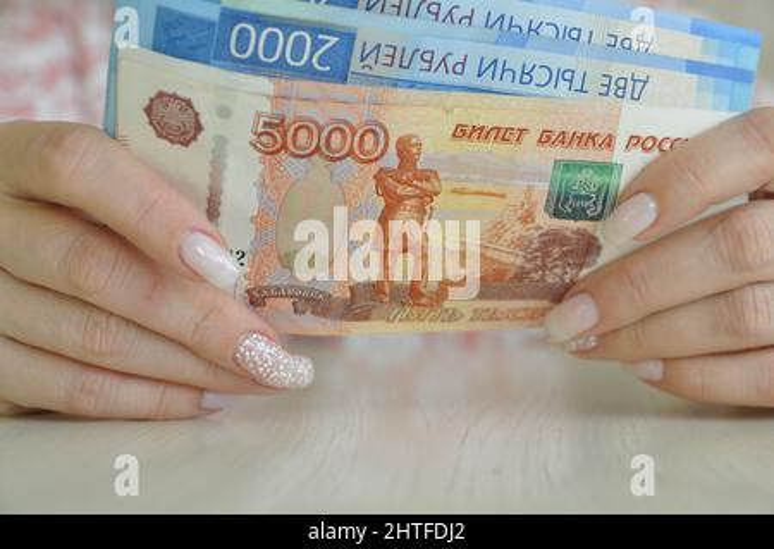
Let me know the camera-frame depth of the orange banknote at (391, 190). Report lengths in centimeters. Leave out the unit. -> 36.7
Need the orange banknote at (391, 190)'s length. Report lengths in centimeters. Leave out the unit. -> 15.6
